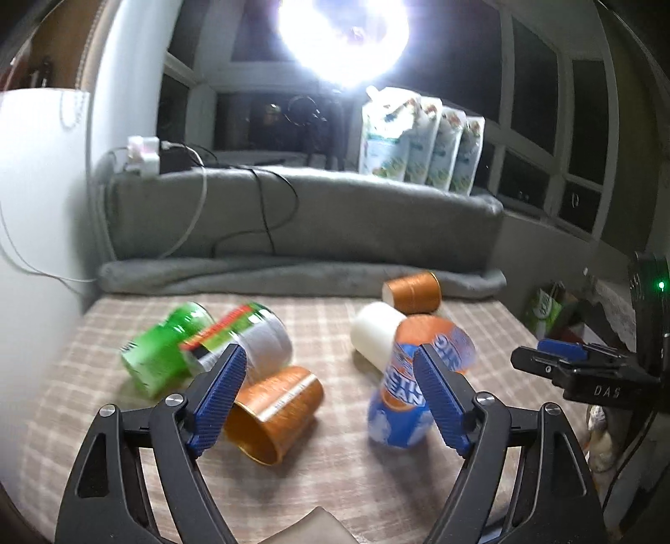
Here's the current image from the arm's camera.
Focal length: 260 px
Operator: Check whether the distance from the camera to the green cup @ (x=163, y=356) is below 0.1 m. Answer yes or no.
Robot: No
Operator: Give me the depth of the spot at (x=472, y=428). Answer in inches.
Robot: Roughly 2.5 in
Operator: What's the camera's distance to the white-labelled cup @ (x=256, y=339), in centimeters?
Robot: Roughly 22.8 cm
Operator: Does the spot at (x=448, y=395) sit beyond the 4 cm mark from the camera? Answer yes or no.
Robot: Yes
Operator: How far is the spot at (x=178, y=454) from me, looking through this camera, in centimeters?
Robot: Roughly 4.8 cm
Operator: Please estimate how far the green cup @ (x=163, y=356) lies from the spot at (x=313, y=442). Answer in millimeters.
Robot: Roughly 170 mm
